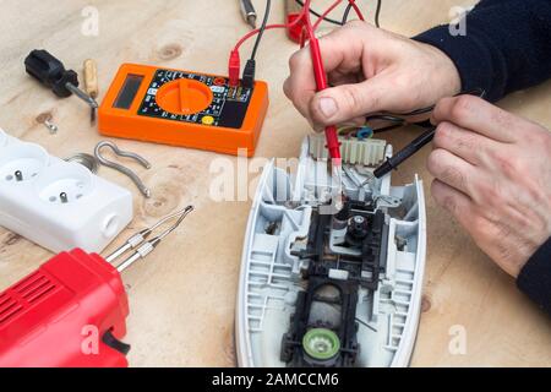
Input: Give me a length estimate for the orange multimeter. In mm, please.
Output: 120 mm
Input: Need to know how long the multimeter rotary dial is before moving on. In mm, please.
Output: 43 mm
Input: camera to the orange multimeter distance pls
In mm, please.
Output: 728 mm
